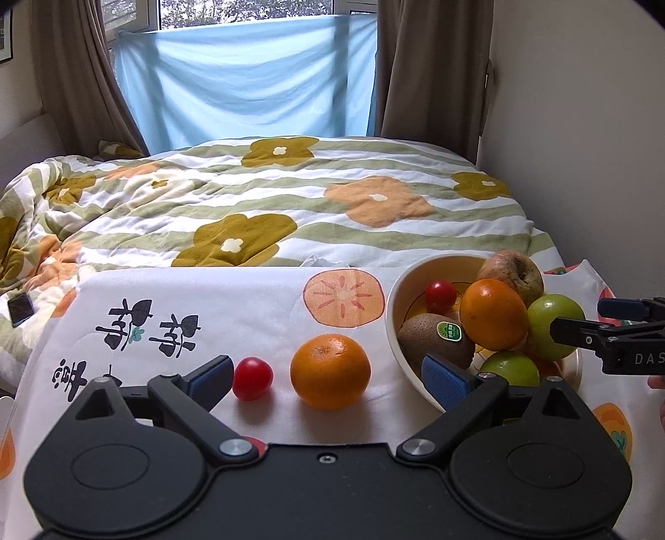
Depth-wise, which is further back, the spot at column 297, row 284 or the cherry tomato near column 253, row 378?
Of the spot at column 297, row 284 and the cherry tomato near column 253, row 378, the more distant from the viewpoint is the spot at column 297, row 284.
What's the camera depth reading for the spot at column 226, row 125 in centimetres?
From the viewpoint of this photo, the spot at column 226, row 125 is 133.3 cm away.
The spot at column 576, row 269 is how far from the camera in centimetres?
From the look of it, the spot at column 576, row 269 is 33.3 cm from the camera.
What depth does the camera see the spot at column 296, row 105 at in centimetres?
From where the picture was taken, the spot at column 296, row 105 is about 131.3 cm away.
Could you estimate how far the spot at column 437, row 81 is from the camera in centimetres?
From the viewpoint of this photo, the spot at column 437, row 81 is 110.0 cm away.
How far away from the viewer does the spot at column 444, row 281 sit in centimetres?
The camera's distance to the spot at column 444, row 281 comes out to 28.8 cm.
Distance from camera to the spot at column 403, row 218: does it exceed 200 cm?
No
